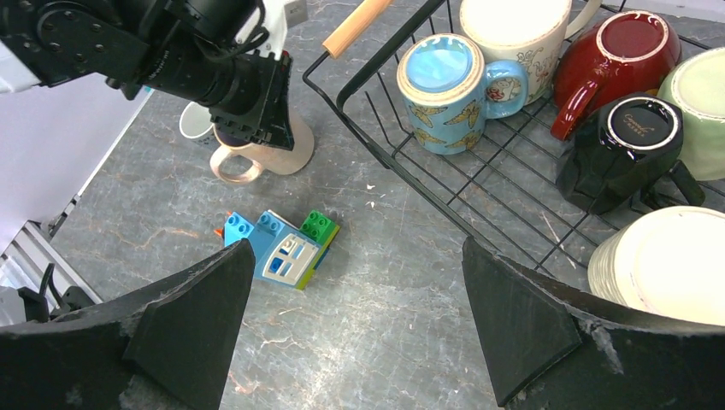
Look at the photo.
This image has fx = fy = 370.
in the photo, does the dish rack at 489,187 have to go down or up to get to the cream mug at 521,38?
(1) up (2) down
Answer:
(1) up
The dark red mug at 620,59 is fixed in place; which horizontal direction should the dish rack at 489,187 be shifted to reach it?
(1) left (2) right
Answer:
(2) right
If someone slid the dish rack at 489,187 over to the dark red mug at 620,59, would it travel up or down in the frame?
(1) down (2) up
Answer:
(2) up
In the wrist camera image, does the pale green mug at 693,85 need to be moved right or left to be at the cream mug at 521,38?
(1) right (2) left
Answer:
(2) left
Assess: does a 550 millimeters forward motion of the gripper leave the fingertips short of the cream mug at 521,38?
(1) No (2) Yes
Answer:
(1) No
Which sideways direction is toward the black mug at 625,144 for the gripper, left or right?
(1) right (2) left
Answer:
(1) right
